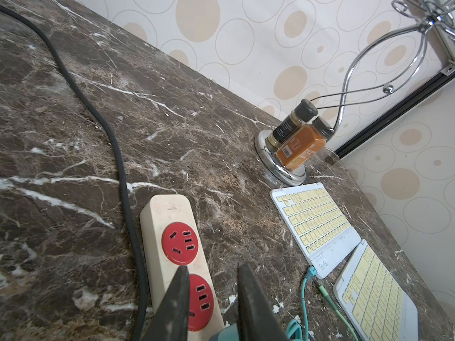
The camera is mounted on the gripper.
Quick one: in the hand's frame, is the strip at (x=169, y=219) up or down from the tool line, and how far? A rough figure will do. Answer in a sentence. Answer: The up/down offset of the strip at (x=169, y=219) from the tool axis, in the gripper's frame, is 0.05m down.
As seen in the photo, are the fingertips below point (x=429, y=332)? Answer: No.
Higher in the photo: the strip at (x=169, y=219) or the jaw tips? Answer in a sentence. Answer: In the photo, the strip at (x=169, y=219) appears higher than the jaw tips.
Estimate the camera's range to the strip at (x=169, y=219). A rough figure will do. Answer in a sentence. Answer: In this image, the depth of the strip at (x=169, y=219) is roughly 0.20m.
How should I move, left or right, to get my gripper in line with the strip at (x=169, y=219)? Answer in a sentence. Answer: Horizontally, the strip at (x=169, y=219) is offset from the gripper to the left.
